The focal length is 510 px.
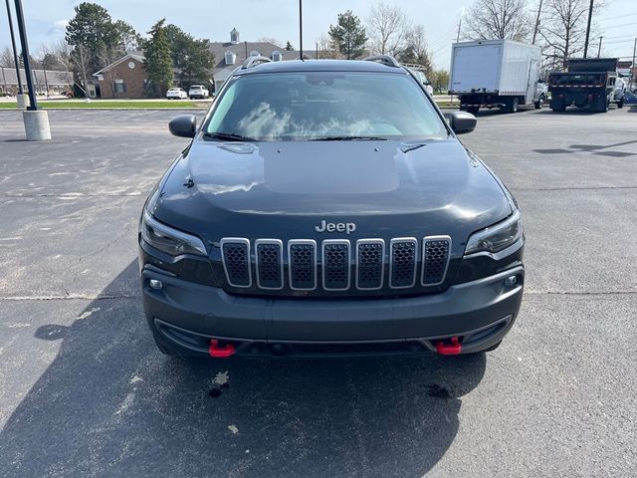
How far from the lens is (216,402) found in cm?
276

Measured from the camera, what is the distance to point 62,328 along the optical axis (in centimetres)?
361

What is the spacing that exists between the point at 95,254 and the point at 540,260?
440 centimetres

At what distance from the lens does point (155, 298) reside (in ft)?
8.00

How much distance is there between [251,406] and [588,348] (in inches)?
86.8

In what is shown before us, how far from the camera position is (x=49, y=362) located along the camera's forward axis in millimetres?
3156

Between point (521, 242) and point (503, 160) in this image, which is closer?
point (521, 242)

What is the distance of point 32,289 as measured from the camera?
4.29 m

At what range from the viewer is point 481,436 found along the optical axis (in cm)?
249

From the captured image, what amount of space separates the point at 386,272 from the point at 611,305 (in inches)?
101

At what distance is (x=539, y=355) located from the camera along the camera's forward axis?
127 inches

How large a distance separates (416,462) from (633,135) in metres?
16.6

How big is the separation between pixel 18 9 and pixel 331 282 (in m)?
15.0

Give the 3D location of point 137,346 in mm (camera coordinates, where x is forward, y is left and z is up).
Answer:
(3342, 1191, -705)

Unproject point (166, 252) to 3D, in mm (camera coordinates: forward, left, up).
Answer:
(2438, 730, -65)

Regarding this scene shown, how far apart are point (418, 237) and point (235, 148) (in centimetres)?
145

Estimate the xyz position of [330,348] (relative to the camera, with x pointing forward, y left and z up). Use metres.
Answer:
(2.32, -0.06, -0.50)

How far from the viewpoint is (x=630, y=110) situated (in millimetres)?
30906

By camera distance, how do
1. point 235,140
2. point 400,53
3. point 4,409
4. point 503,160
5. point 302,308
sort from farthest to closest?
point 400,53, point 503,160, point 235,140, point 4,409, point 302,308

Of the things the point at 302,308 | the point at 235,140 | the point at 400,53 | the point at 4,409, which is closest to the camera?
the point at 302,308

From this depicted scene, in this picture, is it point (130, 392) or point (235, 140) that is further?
point (235, 140)

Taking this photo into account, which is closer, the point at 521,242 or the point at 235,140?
the point at 521,242

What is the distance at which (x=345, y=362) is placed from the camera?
3.10m
